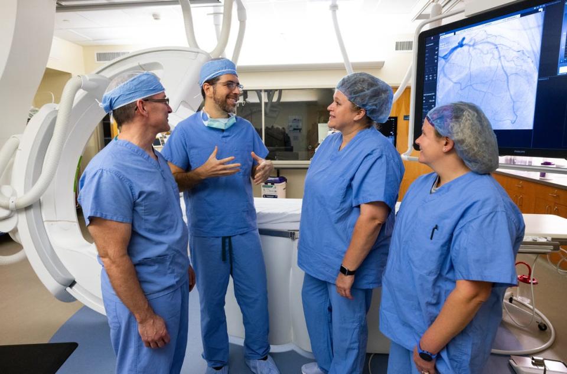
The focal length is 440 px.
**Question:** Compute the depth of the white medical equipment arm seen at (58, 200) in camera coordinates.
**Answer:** Estimated at 245.9 centimeters.

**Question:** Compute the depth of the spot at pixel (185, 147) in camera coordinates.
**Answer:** Estimated at 213.0 centimeters.

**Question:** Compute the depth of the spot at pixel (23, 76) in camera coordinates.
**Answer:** Estimated at 219.1 centimeters.

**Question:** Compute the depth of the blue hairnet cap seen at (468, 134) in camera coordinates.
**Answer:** Estimated at 142.7 centimeters.

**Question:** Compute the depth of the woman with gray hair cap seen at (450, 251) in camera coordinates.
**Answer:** Estimated at 145.3 centimeters.

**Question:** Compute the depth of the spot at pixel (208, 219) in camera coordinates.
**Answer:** Estimated at 211.3 centimeters.

